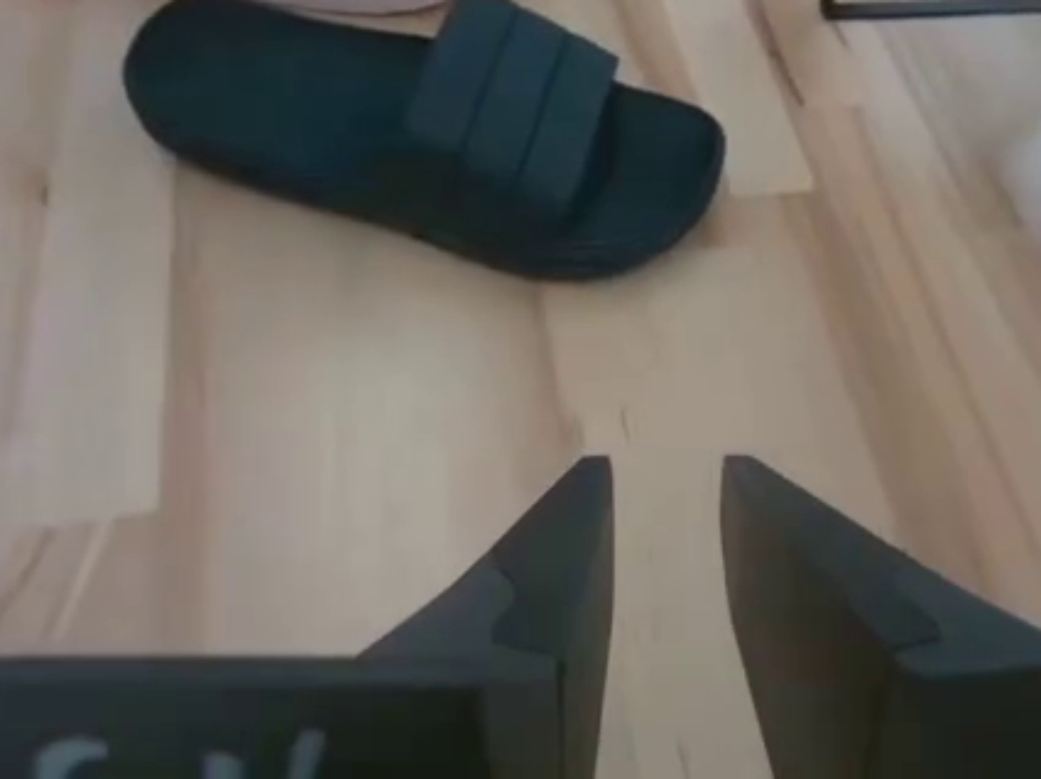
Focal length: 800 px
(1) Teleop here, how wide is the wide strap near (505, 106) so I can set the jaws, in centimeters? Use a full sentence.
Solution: To fit around the wide strap near (505, 106), the fingers should spread 7 centimeters.
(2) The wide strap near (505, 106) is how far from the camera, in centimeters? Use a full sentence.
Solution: The z-distance from the camera to the wide strap near (505, 106) is 29 centimeters.
